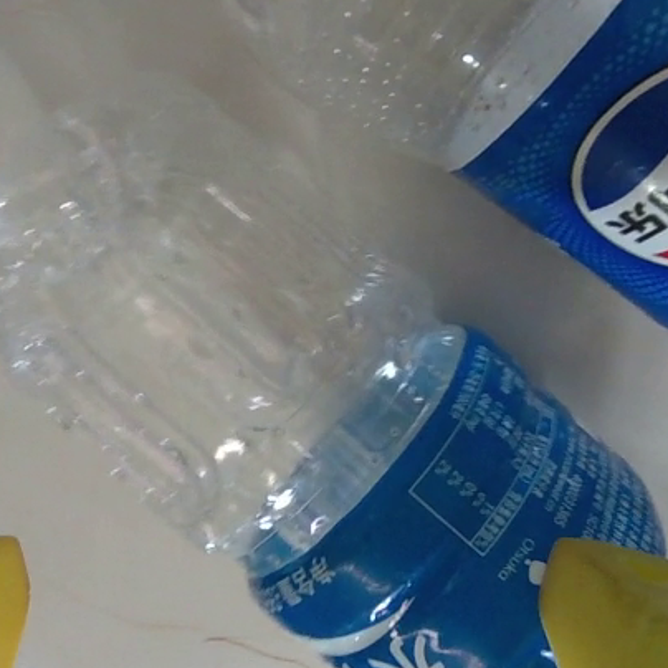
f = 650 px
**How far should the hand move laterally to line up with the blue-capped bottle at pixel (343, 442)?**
0.3 inches to the right

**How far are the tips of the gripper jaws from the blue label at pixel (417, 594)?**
about 0.8 inches

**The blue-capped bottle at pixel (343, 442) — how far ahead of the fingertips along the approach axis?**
about 0.5 inches

